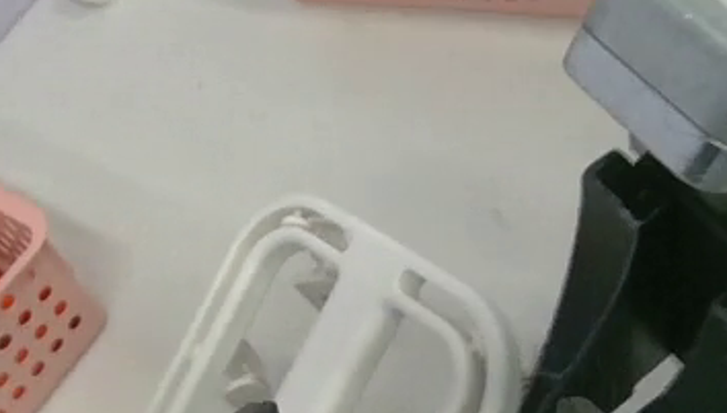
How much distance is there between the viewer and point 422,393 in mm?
413

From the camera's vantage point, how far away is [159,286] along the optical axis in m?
0.502

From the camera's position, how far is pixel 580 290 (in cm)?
21.9

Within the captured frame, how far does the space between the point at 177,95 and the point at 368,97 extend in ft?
0.419

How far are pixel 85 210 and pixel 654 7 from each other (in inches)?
17.85

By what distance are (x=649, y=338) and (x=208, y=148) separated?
0.368m

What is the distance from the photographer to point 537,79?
522 millimetres

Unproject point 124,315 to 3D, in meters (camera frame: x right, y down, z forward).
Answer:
(-0.131, 0.061, 0.495)

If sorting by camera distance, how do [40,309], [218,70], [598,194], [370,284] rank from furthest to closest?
[218,70] > [40,309] > [370,284] > [598,194]

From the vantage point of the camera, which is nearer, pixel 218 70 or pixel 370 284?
pixel 370 284

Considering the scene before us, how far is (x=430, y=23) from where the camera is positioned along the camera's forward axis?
567mm

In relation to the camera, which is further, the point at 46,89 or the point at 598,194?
the point at 46,89

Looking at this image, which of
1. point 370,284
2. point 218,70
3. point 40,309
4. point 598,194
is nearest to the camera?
point 598,194

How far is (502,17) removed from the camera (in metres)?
0.554

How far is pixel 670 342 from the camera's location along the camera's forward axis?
0.793 feet

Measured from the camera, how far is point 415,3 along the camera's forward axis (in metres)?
0.563

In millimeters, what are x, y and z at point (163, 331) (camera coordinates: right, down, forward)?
(-107, 68, 483)

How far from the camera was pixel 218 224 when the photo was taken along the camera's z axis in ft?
1.696

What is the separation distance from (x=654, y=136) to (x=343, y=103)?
40.4cm

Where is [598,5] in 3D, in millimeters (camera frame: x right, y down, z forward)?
(42, -35, 158)

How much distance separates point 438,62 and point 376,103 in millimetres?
46

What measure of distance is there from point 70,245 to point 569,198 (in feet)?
0.949

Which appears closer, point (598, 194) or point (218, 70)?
point (598, 194)
